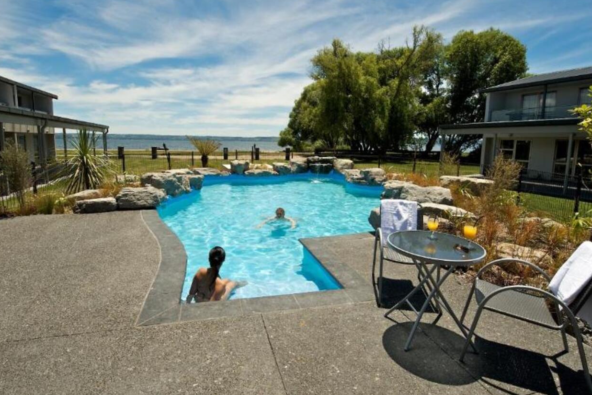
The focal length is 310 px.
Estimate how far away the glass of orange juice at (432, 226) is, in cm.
363.9
